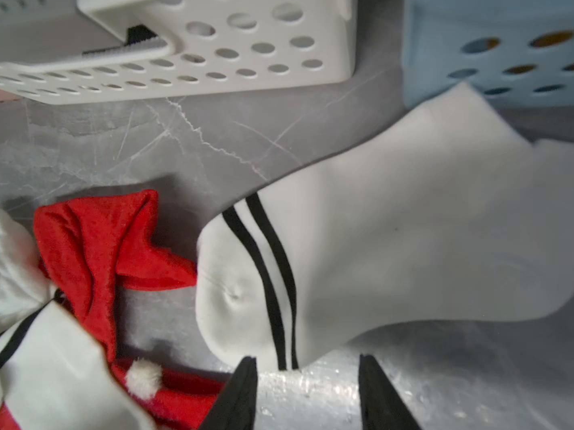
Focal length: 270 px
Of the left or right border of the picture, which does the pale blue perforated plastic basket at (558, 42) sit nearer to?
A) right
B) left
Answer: A
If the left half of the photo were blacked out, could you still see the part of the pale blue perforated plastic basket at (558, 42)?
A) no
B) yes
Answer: B
